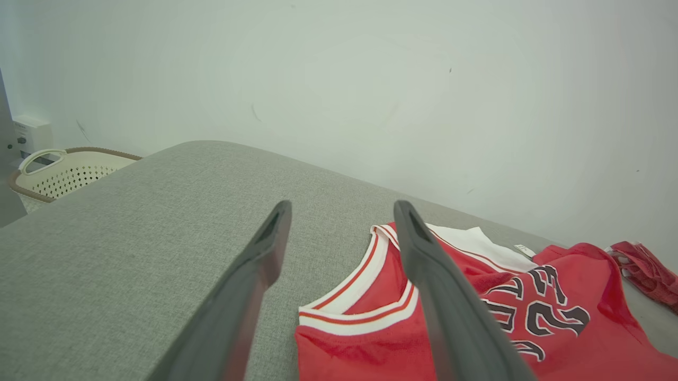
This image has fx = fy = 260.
is point (x=419, y=43) further away than 1 m from cam
Options: No | Yes
=> No
Compute the depth of the pale perforated basket at (x=64, y=171) in camera coordinates.
Options: 0.384 m | 0.589 m
=> 0.589 m
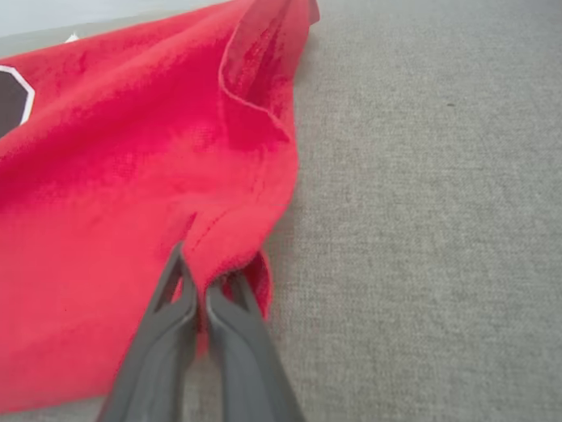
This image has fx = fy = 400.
is the red cloth at (x=21, y=242) further away than 0.34 m from cam
Options: Yes | No
=> No
Compute the depth of point (x=73, y=247) in camera coordinates.
Options: 0.304 m | 0.141 m
=> 0.141 m
